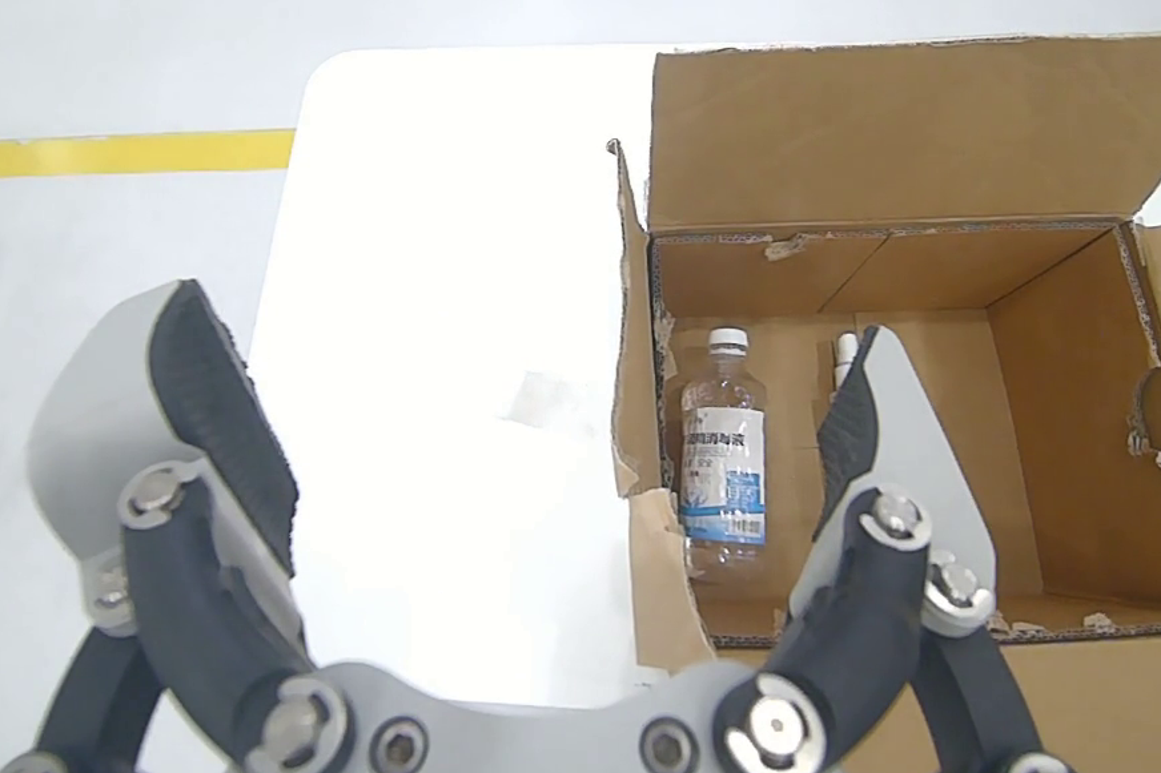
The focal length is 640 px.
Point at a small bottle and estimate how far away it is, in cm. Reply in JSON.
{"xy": [722, 507], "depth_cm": 42.8}
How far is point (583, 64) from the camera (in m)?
0.637
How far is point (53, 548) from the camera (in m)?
1.130
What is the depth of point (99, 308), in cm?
127.9
